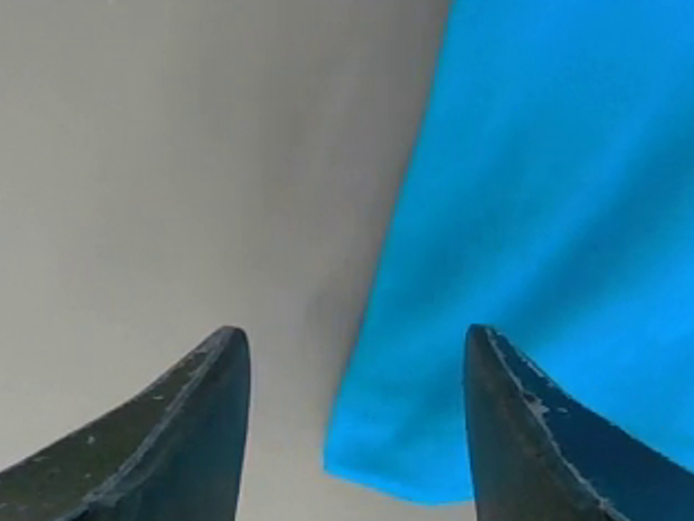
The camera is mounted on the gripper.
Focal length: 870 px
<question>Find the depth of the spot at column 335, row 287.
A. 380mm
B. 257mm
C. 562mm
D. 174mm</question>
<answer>D</answer>
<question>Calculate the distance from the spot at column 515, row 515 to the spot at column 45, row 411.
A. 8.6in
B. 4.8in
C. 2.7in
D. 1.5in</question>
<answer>B</answer>
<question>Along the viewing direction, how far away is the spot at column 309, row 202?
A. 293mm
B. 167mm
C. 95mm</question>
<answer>B</answer>
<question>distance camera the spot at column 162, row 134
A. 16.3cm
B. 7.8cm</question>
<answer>A</answer>
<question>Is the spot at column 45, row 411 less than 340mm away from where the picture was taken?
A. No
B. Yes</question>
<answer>B</answer>
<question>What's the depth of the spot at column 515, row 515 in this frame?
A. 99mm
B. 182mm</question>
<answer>A</answer>
